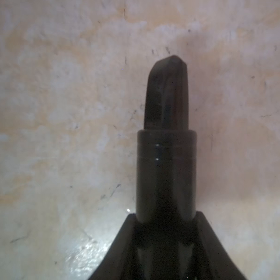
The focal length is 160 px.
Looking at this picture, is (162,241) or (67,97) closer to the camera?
(162,241)

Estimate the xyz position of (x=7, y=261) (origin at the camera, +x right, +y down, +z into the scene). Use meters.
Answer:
(-0.100, 0.087, 0.138)

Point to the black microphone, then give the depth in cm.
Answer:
(165,169), 6.9 cm

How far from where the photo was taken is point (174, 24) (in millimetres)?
114

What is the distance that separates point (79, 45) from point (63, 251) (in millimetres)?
146

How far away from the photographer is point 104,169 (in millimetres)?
125

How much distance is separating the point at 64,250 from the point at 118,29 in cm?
16.2

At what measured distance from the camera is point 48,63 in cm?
12.7

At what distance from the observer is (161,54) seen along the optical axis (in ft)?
0.380

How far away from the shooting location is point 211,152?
0.113m

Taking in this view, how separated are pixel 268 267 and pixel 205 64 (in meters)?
0.156

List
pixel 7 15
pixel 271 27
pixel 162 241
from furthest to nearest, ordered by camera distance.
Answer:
pixel 7 15 > pixel 271 27 > pixel 162 241

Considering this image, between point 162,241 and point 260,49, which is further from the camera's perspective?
point 260,49

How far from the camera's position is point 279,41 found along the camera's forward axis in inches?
4.08

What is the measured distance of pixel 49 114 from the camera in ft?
0.422

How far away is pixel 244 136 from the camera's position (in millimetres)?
109

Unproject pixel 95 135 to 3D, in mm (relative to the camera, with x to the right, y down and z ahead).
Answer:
(-32, -3, 125)
